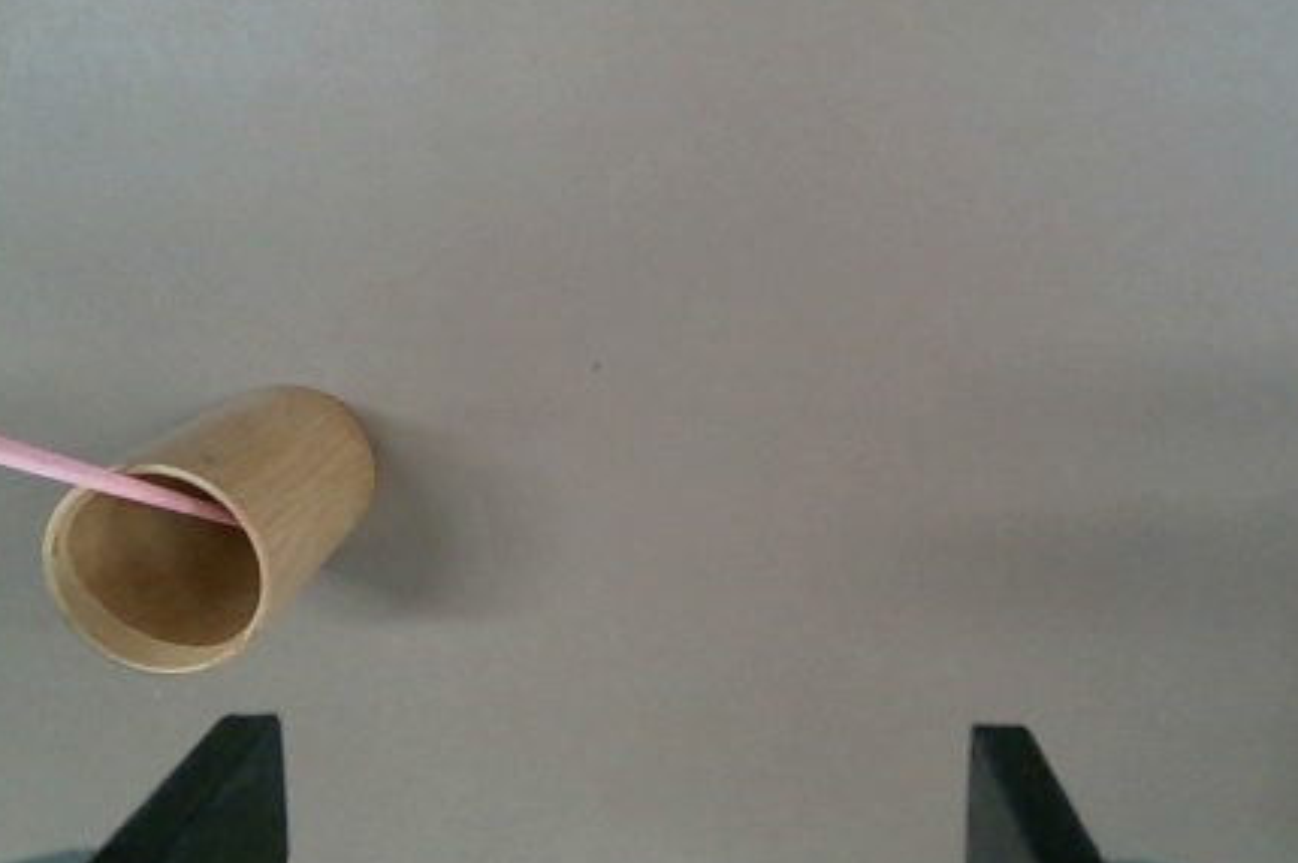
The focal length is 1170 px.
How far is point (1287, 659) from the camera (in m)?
0.545
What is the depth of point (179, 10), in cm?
50.4
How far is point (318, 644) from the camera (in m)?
0.556
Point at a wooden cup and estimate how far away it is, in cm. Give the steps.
Position in the image: (167, 589)
Edge pixels: (71, 620), (371, 446)
Size in the image = sqrt((371 - 71)^2 + (620 - 446)^2) = 347 px
Actual size ≈ 14.2 cm
Distance = focal length * actual size / size in the image = 1170 * 14.2 / 347 = 47.9 cm
